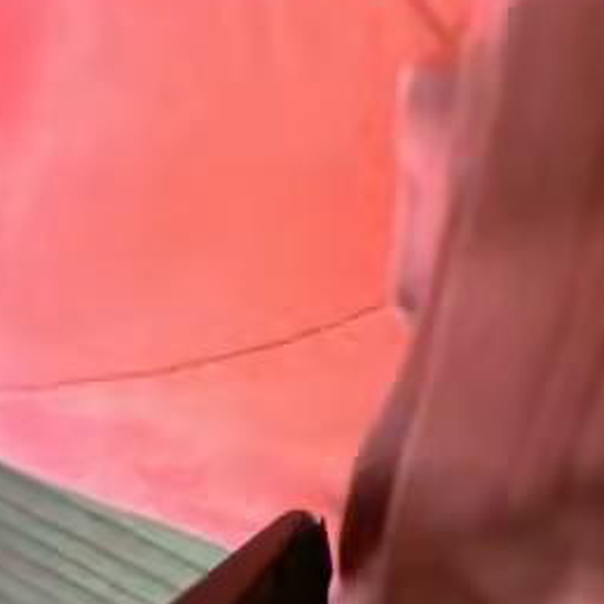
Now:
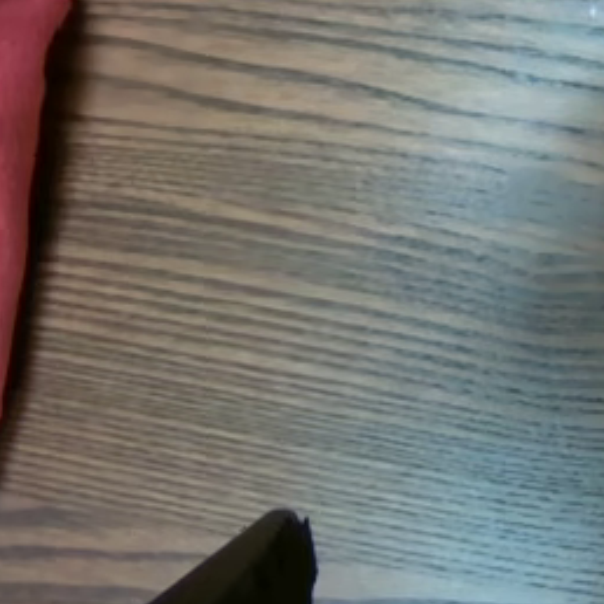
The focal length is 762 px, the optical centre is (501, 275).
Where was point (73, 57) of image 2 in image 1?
out of view
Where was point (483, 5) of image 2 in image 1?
out of view
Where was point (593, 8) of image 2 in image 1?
out of view
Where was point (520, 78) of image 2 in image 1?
out of view
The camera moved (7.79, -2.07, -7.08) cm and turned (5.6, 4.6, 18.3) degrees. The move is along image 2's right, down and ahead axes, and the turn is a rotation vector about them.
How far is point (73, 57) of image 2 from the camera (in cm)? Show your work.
Match in image 1: out of view, so can't triangulate
Depth ≈ 18.8 cm
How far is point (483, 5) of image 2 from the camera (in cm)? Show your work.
Match in image 1: out of view, so can't triangulate
Depth ≈ 17.0 cm
